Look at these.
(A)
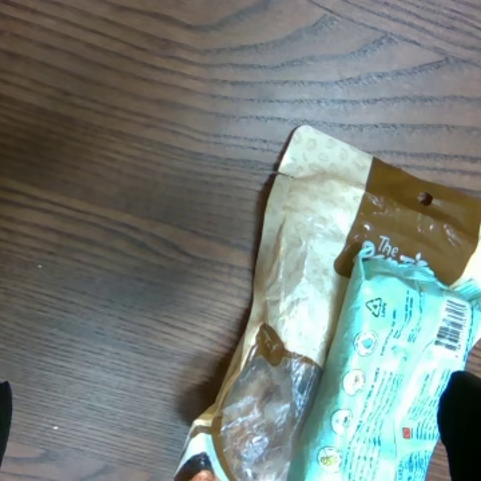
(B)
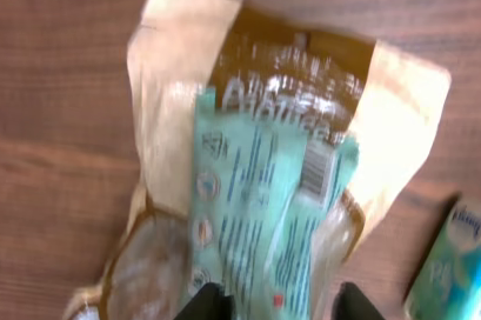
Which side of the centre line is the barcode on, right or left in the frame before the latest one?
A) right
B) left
A
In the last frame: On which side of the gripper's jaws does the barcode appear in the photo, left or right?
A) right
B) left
A
